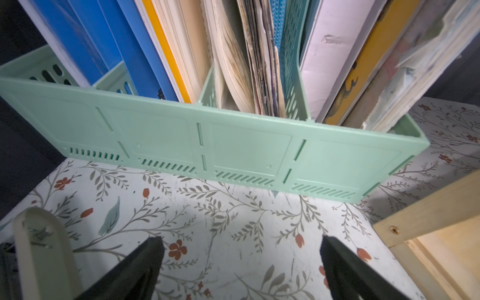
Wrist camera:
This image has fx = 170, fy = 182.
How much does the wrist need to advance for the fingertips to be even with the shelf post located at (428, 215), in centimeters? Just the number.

2.7

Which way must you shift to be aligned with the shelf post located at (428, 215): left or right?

right

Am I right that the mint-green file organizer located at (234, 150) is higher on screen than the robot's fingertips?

Yep.

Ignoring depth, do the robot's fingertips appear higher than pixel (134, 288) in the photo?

Yep.

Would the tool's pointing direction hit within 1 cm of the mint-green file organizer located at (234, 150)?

Nope.

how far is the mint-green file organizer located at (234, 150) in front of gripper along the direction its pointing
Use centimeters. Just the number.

6.5

